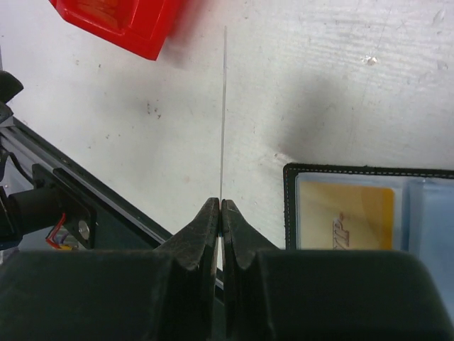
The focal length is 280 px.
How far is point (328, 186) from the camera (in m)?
0.172
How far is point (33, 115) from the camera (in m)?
0.468
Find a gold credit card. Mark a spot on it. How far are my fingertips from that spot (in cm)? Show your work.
Where the fingertips would meet: at (219, 204), depth ≈ 14.9 cm
Gold credit card: at (341, 216), depth ≈ 16.9 cm
Forward = object depth - fingertip depth = 16.9 - 14.9 = 2.0 cm
Right of the fingertips ≈ 7.4 cm
Down from the fingertips ≈ 1.0 cm
Total distance = √(forward² + right² + down²) = √(2.0² + 7.4² + 1.0²) = 7.7 cm
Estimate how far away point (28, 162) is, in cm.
52.2
